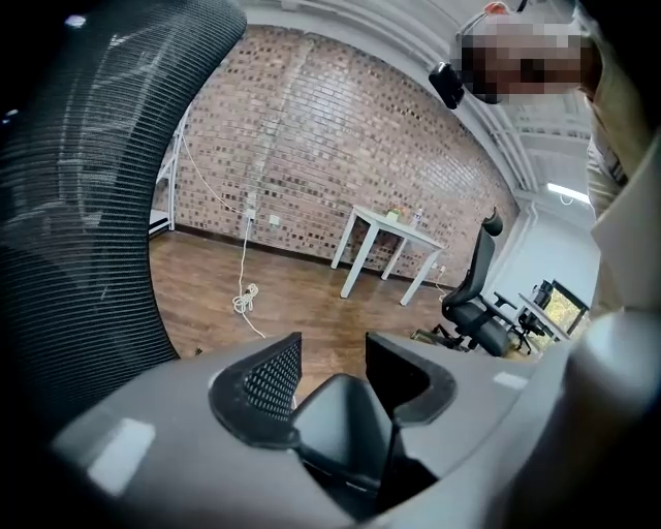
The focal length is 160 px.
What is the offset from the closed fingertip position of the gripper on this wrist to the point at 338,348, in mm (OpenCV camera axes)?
(29, 494, 770)

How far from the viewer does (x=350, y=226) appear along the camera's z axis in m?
1.61

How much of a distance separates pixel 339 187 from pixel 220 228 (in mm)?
1286

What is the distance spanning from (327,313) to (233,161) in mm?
1563

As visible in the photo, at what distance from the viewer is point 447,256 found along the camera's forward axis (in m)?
2.19

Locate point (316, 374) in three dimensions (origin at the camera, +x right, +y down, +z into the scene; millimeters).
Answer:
(-80, 591, 691)

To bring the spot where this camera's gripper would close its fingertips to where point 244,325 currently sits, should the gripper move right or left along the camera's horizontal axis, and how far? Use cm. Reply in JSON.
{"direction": "left", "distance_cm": 51.7}

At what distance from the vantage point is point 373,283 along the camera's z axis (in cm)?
180.9

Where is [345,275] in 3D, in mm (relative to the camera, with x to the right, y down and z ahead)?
(150, 176, 1754)

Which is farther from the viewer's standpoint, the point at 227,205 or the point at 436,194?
the point at 436,194

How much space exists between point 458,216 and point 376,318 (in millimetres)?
1967

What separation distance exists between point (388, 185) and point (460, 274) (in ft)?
7.71

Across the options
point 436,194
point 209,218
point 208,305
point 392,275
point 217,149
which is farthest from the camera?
point 392,275

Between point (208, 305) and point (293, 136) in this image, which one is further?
point (293, 136)

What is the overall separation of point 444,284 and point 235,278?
317.2cm

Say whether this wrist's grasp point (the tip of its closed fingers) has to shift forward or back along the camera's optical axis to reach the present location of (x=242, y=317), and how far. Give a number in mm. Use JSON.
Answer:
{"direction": "forward", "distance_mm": 724}

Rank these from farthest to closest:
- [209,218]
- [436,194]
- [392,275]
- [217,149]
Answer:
1. [392,275]
2. [436,194]
3. [209,218]
4. [217,149]

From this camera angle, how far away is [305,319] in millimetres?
1008

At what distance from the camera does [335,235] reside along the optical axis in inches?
66.10

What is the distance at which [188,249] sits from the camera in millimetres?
1131

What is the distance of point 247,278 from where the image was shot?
1.15m

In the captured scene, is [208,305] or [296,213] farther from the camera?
[296,213]

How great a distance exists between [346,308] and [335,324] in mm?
235

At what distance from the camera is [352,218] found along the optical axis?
5.148 feet

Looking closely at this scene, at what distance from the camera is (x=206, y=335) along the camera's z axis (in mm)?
638

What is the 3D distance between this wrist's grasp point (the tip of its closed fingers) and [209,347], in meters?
0.88

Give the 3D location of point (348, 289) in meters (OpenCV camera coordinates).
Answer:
(0.142, 0.262, 1.336)
